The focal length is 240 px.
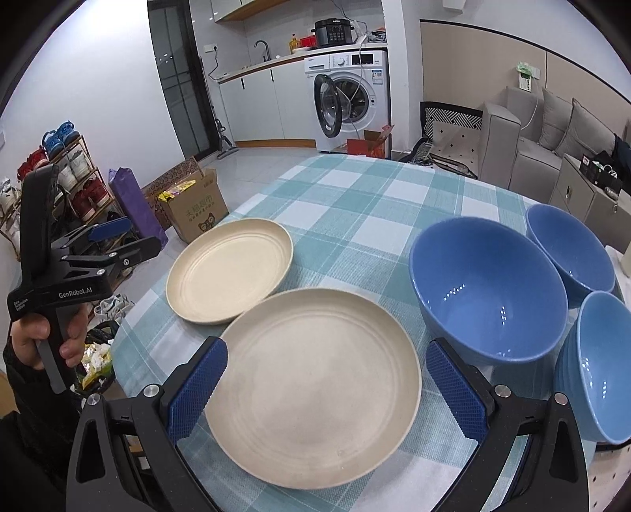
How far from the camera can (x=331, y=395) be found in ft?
0.655

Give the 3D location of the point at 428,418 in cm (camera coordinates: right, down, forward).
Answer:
(9.2, 13.2, 17.5)

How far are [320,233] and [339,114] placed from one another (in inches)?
48.23

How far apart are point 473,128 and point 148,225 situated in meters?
2.436

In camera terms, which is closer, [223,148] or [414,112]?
[414,112]

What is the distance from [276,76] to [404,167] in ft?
6.060

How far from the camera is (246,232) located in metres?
0.378

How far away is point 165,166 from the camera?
130.4 cm

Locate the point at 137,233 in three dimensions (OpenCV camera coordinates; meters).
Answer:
(-1.134, -0.234, 1.101)

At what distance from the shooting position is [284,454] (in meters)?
0.163

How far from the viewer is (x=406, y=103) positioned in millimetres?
1238

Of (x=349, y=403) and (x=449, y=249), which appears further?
(x=449, y=249)

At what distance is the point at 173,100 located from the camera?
5.015 ft

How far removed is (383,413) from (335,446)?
0.050 meters

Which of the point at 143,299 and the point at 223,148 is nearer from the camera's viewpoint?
the point at 143,299

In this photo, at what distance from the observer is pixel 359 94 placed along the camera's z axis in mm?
1304

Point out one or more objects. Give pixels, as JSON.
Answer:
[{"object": "shoe rack", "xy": [59, 173]}]

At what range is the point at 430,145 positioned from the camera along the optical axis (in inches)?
68.02
